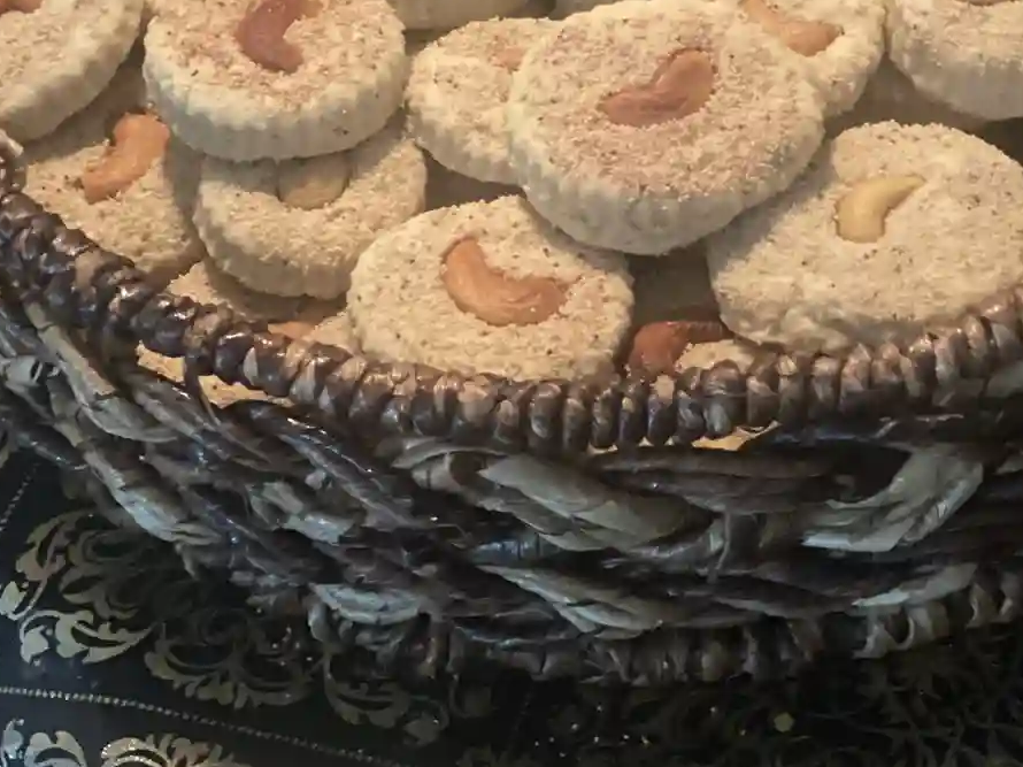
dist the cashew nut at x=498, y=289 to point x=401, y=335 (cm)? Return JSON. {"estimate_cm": 2.0}
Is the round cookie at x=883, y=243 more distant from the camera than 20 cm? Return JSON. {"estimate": true}
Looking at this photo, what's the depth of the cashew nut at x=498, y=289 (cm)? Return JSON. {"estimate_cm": 56.9}
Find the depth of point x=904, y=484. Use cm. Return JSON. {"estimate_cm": 53.1}
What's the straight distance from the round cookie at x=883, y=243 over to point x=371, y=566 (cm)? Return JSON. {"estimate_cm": 10.5}
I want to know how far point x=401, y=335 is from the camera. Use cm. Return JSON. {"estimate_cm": 56.2}
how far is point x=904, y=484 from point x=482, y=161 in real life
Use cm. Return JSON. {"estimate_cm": 11.0}
